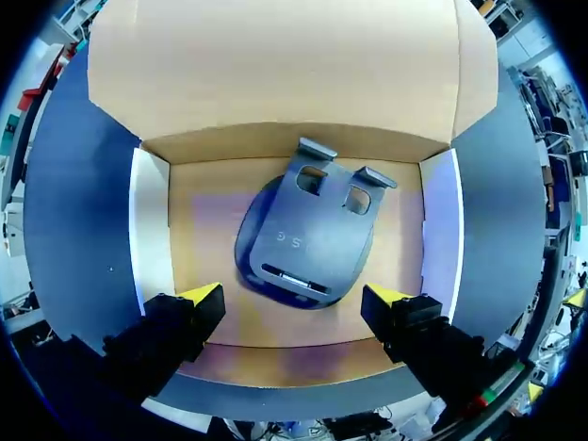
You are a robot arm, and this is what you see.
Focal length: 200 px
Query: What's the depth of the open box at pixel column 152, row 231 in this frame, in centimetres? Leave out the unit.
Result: 10.5
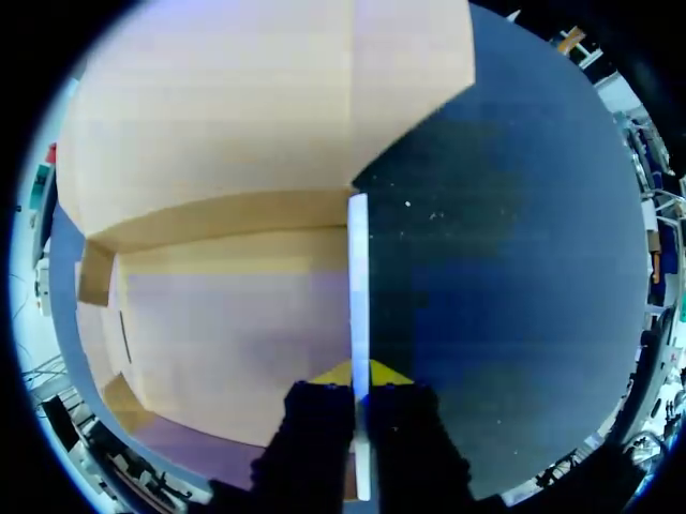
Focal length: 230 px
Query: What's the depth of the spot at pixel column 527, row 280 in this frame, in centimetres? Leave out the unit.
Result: 11.1
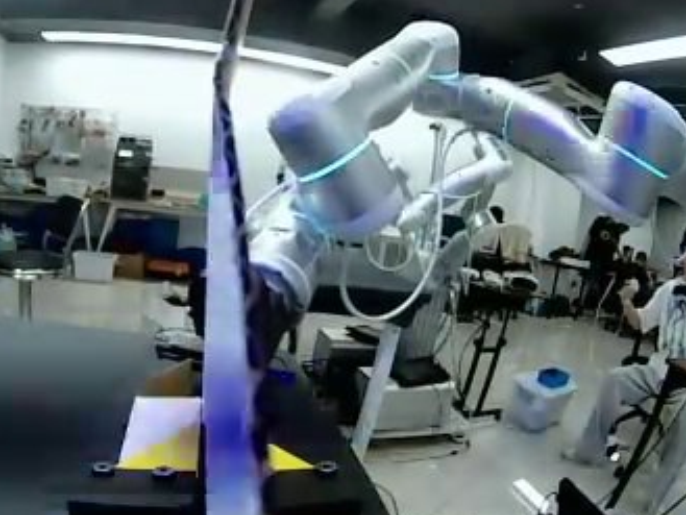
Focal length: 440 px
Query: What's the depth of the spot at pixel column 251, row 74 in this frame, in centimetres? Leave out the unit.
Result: 454.4
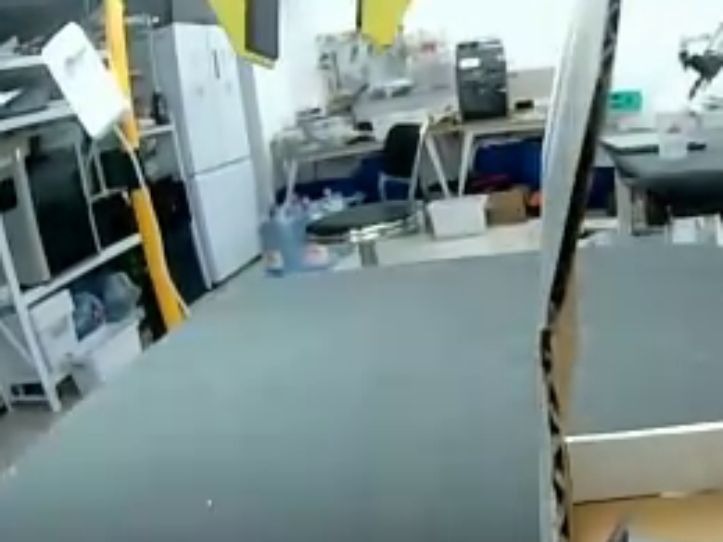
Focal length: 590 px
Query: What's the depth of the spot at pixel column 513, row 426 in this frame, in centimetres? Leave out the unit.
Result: 33.9
